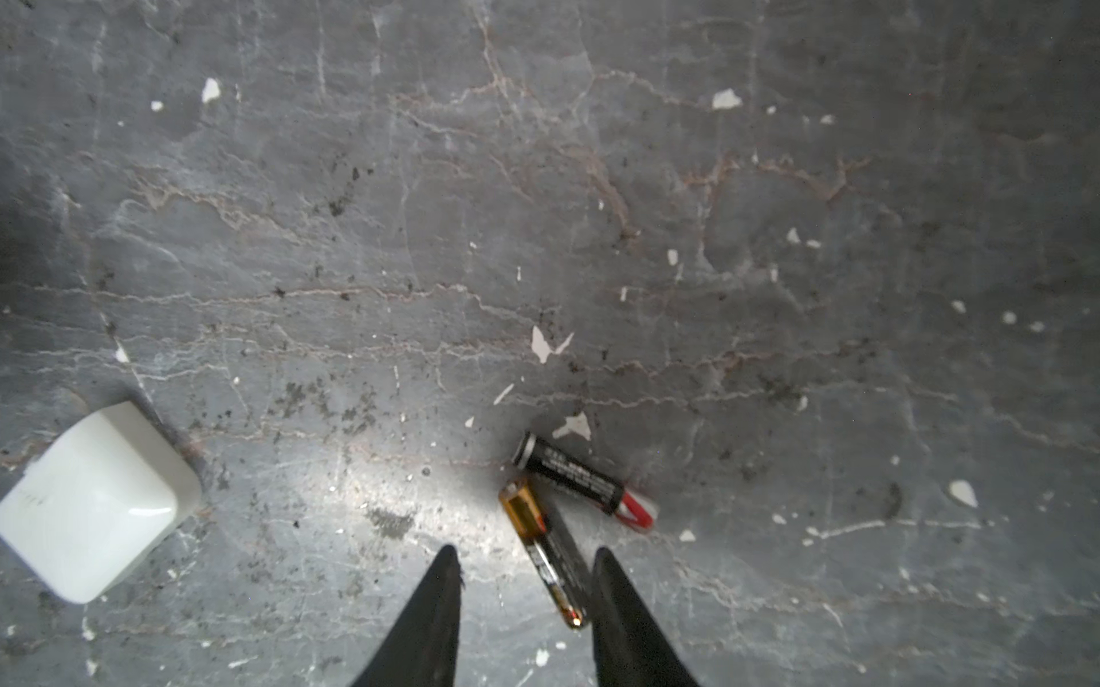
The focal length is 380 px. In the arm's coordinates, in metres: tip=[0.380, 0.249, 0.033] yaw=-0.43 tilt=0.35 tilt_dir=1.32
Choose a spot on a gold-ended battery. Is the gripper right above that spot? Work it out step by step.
Gold-ended battery: at (545, 556)
Spot straight below the gripper: (526, 525)
Offset right in the picture ≈ 0.005 m
Offset up in the picture ≈ -0.010 m
Picture right, in the arm's axes = (cos(yaw), sin(yaw)) = (cos(-0.43), sin(-0.43)) = (0.909, -0.417)
Picture up, in the arm's axes = (-sin(yaw), cos(yaw)) = (0.417, 0.909)
Move = offset right × picture right + offset up × picture up = 0.005 × (0.909, -0.417) + (-0.010) × (0.417, 0.909) = (0.000, -0.011) m
Goal = tip + move = (0.380, 0.249) + (0.000, -0.011) = (0.380, 0.238) m
Distance to move = √(0.000² + (-0.011)²) = 0.011 m
Lined up (within 0.02 m)? 0.011 < 0.02, so yes
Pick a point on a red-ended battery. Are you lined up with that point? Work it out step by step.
Red-ended battery: at (586, 481)
Spot straight below the gripper: (526, 525)
Offset right in the picture ≈ 0.017 m
Offset up in the picture ≈ 0.012 m
Picture right, in the arm's axes = (cos(yaw), sin(yaw)) = (cos(-0.43), sin(-0.43)) = (0.909, -0.417)
Picture up, in the arm's axes = (-sin(yaw), cos(yaw)) = (0.417, 0.909)
Move = offset right × picture right + offset up × picture up = 0.017 × (0.909, -0.417) + 0.012 × (0.417, 0.909) = (0.020, 0.004) m
Goal = tip + move = (0.380, 0.249) + (0.020, 0.004) = (0.400, 0.253) m
Distance to move = √(0.020² + 0.004²) = 0.02040 m
Lined up (within 0.02 m)? 0.02040 ≥ 0.02, so no
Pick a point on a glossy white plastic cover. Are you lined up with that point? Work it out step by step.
Glossy white plastic cover: at (95, 500)
Spot straight below the gripper: (526, 525)
Offset right in the picture ≈ -0.121 m
Offset up in the picture ≈ 0.007 m
Picture right, in the arm's axes = (cos(yaw), sin(yaw)) = (cos(-0.43), sin(-0.43)) = (0.909, -0.417)
Picture up, in the arm's axes = (-sin(yaw), cos(yaw)) = (0.417, 0.909)
Move = offset right × picture right + offset up × picture up = -0.121 × (0.909, -0.417) + 0.007 × (0.417, 0.909) = (-0.107, 0.057) m
Goal = tip + move = (0.380, 0.249) + (-0.107, 0.057) = (0.273, 0.306) m
Distance to move = √((-0.107)² + 0.057²) = 0.121 m
Lined up (within 0.02 m)? 0.121 ≥ 0.02, so no
